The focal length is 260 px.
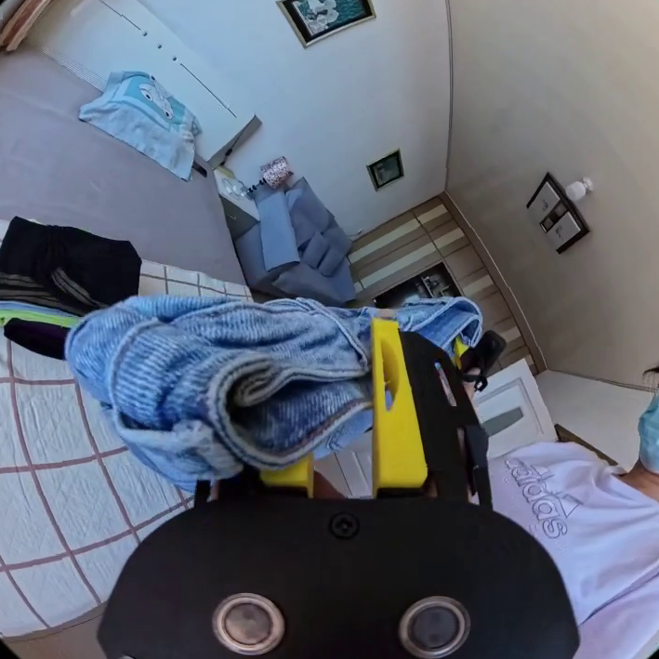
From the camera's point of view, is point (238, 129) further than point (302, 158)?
No

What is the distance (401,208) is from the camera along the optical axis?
422.2 centimetres

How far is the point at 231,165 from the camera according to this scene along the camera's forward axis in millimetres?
2075

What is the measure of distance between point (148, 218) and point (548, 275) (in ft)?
12.348

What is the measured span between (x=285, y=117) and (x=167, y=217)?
60.93 inches

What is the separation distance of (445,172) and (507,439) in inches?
156.45

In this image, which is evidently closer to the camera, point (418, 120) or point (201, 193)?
point (201, 193)

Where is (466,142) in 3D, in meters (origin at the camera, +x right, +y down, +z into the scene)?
(1.730, -2.359, 2.509)

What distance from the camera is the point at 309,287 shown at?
10.134ft

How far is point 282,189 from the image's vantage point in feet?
8.097

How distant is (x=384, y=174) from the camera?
314.7cm

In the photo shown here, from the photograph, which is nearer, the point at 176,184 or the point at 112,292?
the point at 112,292

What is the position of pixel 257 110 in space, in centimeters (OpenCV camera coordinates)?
(-60.3, -181.7, 165.3)

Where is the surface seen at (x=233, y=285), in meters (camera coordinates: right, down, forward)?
(-0.557, -0.252, 1.443)

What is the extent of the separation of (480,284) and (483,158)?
214.8cm

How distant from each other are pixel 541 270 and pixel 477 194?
56.04 inches

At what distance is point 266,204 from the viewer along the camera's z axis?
2.456 meters

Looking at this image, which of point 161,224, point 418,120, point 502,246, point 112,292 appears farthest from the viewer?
point 502,246

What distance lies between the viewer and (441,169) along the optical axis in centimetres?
347.2

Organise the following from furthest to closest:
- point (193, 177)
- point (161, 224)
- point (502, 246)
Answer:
1. point (502, 246)
2. point (193, 177)
3. point (161, 224)

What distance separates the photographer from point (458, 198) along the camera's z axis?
371.2cm

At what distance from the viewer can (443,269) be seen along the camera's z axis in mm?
4291

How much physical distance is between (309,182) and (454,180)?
95.70 inches
